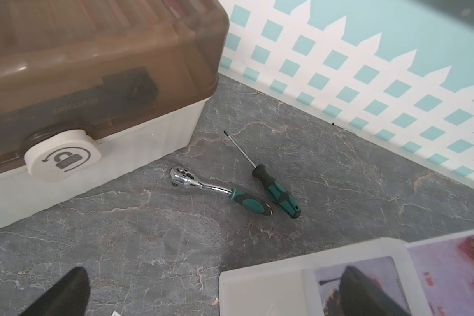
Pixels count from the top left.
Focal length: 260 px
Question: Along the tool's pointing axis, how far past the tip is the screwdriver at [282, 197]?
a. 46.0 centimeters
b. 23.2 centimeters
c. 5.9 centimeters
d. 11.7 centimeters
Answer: b.

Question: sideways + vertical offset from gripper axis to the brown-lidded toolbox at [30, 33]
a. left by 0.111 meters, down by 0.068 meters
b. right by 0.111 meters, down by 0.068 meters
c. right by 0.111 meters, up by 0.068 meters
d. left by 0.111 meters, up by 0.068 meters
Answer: d.

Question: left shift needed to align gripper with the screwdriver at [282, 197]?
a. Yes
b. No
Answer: b.

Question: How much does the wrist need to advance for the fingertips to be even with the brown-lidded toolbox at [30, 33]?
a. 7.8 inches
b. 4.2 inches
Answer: b.

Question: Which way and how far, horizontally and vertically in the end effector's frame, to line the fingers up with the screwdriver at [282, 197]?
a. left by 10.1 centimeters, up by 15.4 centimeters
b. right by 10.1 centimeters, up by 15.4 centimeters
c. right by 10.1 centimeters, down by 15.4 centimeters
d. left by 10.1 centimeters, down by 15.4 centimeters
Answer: c.

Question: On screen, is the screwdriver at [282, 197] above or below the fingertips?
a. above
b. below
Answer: a.

